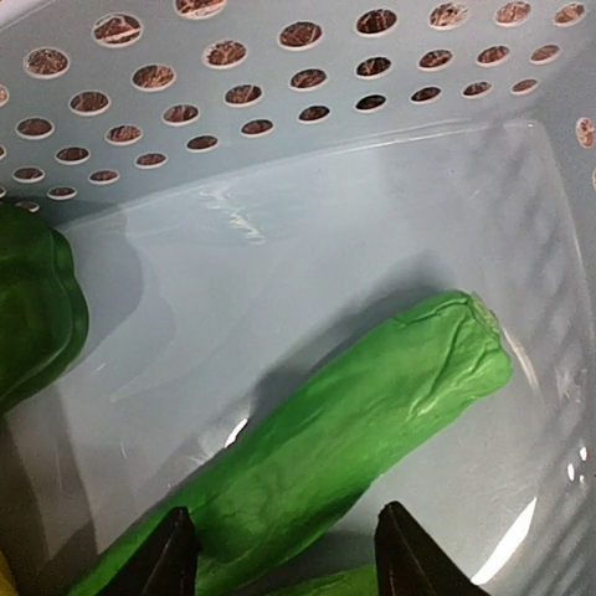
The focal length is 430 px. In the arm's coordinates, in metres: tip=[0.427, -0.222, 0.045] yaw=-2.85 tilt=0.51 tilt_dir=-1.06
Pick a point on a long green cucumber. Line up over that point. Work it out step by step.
Long green cucumber: pixel (289, 478)
Spot straight below the gripper: (287, 525)
Gap right in the picture ≈ 0.002 m
Gap up in the picture ≈ 0.013 m
Picture right, in the arm's axes = (cos(yaw), sin(yaw)) = (cos(-2.85), sin(-2.85)) = (-0.958, -0.287)
Picture up, in the arm's axes = (-sin(yaw), cos(yaw)) = (0.287, -0.958)
Move = gap right * picture right + gap up * picture up = 0.002 * (-0.958, -0.287) + 0.013 * (0.287, -0.958) = (0.002, -0.013) m
Goal = tip + move = (0.427, -0.222) + (0.002, -0.013) = (0.429, -0.235) m
Length of the move = sqrt(0.002^2 + (-0.013)^2) = 0.013 m
Lined up before the move (within 0.02 m)? 0.013 < 0.02, so yes
